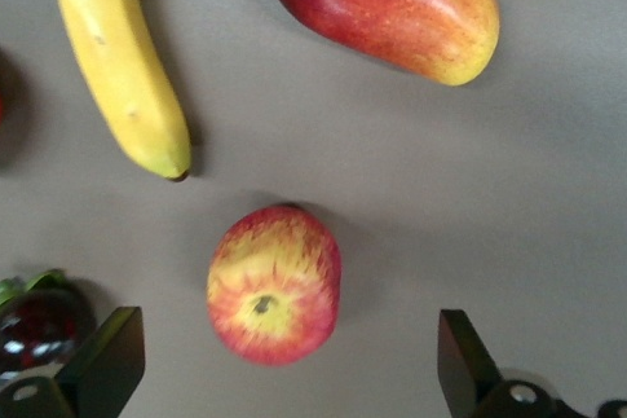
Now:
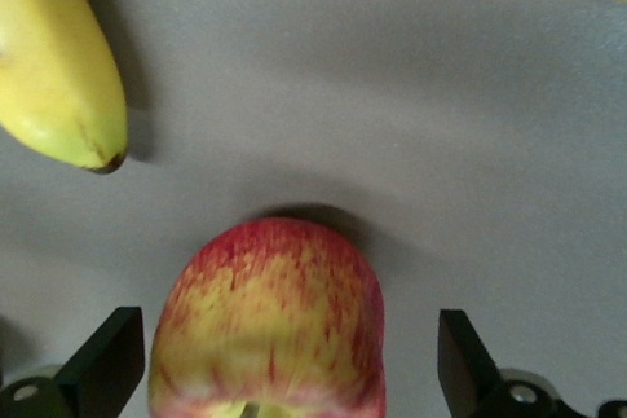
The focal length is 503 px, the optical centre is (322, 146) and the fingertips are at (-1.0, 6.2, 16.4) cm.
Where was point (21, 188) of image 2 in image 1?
[120, 195]
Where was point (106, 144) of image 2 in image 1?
[181, 163]
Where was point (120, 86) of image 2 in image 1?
[187, 131]
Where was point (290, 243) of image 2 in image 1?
[284, 216]
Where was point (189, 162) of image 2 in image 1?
[225, 177]
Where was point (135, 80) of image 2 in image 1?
[194, 129]
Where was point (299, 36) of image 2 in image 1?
[289, 103]
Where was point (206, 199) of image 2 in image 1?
[234, 199]
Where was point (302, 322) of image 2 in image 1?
[290, 249]
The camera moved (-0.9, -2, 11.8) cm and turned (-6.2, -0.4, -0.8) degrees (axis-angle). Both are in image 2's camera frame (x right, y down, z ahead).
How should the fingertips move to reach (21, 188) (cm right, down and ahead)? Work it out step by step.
In image 1: (120, 195)
Lens distortion: small
Without the rotation = (120, 195) rotated by (6.2, 0.4, 0.8) degrees = (125, 138)
Disparity in x = 125 - 21 = 104 px
Pixels from centre = 125 - 322 = -197 px
Depth = (focal length × move right - pixels from centre × move ahead) / disparity = (503 × (-0.9) - (-197) × 11.8) / 104 = (-452.7 - (-2324.6)) / 104 = 1871.9 / 104 = 18.0 cm
Right of the camera = (x - centre x) × depth / focal length = (21 - 322) × 18.0 / 503 = -10.8 cm
Down from the camera = (y - centre y) × depth / focal length = (188 - 146) × 18.0 / 503 = 1.5 cm
From the fingertips = (right, down, depth) - fingertips = (-10.8, 1.5, 18.0) - (-1.0, 6.2, 16.4) = (-9.8, -4.7, 1.6) cm
Between the fingers? no
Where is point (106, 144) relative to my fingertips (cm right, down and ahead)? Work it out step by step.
In image 1: (181, 163)
Lens distortion: small
Without the rotation = (181, 163) rotated by (6.2, 0.4, 0.8) degrees = (185, 107)
Disparity in x = 185 - 106 = 79 px
Pixels from centre = 185 - 322 = -137 px
Depth = (focal length × move right - pixels from centre × move ahead) / disparity = (503 × (-0.9) - (-137) × 11.8) / 79 = (-452.7 - (-1616.6)) / 79 = 1163.9 / 79 = 14.7 cm
Right of the camera = (x - centre x) × depth / focal length = (106 - 322) × 14.7 / 503 = -6.3 cm
Down from the camera = (y - centre y) × depth / focal length = (144 - 146) × 14.7 / 503 = -0.1 cm
From the fingertips = (right, down, depth) - fingertips = (-6.3, -0.1, 14.7) - (-1.0, 6.2, 16.4) = (-5.3, -6.3, -1.7) cm
Between the fingers? no
